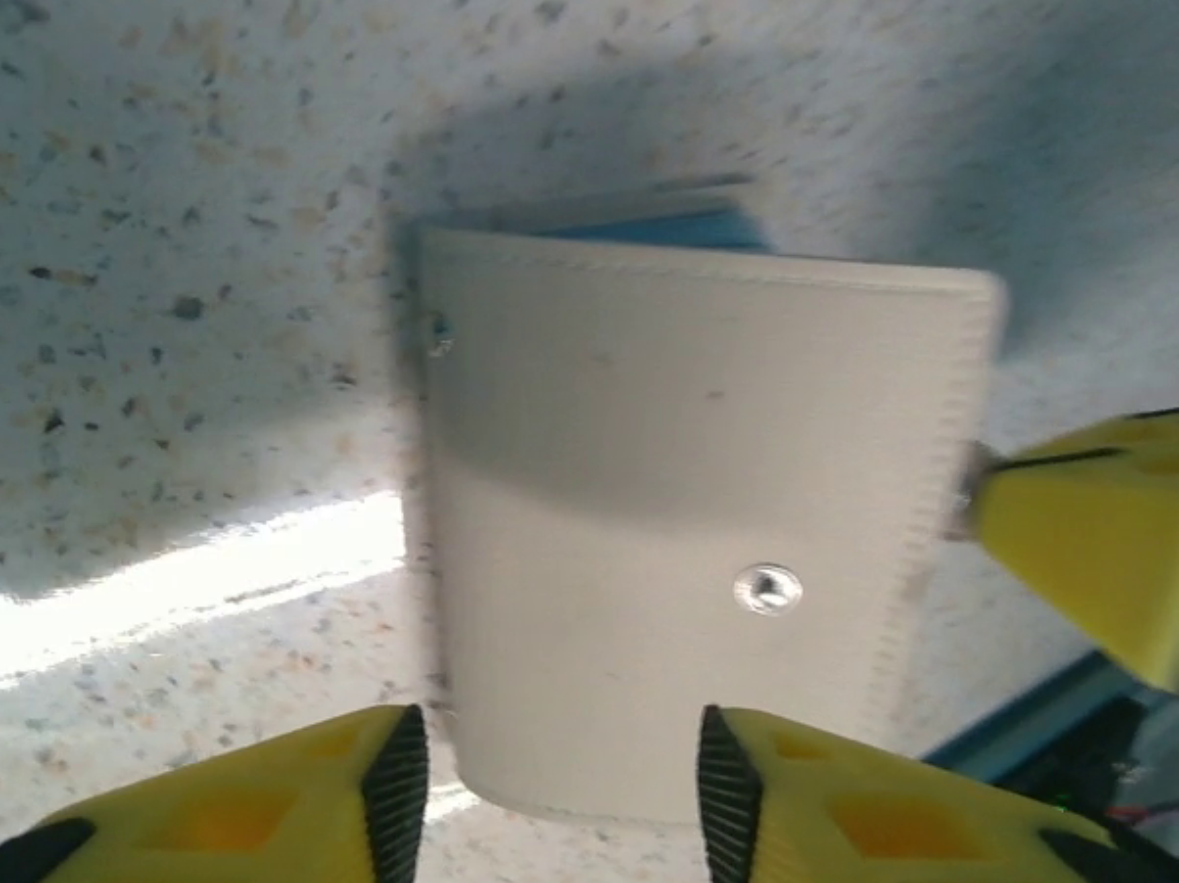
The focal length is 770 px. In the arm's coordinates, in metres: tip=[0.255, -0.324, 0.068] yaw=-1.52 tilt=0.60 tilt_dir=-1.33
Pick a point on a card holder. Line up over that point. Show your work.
Card holder: at (698, 435)
Where the gripper would land: (393, 567)
Error right in the picture ≈ 0.035 m
Error up in the picture ≈ 0.029 m
Picture right, in the arm's axes = (cos(yaw), sin(yaw)) = (cos(-1.52), sin(-1.52)) = (0.051, -0.999)
Picture up, in the arm's axes = (-sin(yaw), cos(yaw)) = (0.999, 0.051)
Move = error right · picture right + error up · picture up = 0.035 · (0.051, -0.999) + 0.029 · (0.999, 0.051) = (0.031, -0.033) m
Target = tip + move = (0.255, -0.324) + (0.031, -0.033) = (0.286, -0.357) m
Distance to move = √(0.031² + (-0.033)²) = 0.045 m
Already lined up (within 0.02 m)? 0.045 ≥ 0.02, so no
